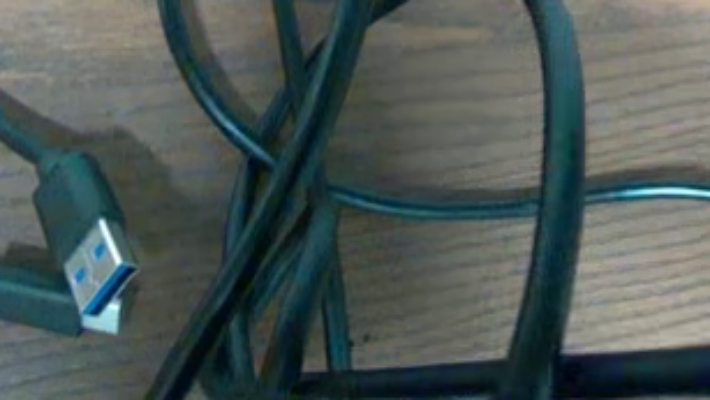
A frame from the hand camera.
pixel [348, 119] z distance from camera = 171 mm
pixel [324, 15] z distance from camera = 176 mm
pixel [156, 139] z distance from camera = 164 mm
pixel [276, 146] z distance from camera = 165 mm
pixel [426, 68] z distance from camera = 177 mm
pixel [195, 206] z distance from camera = 162 mm
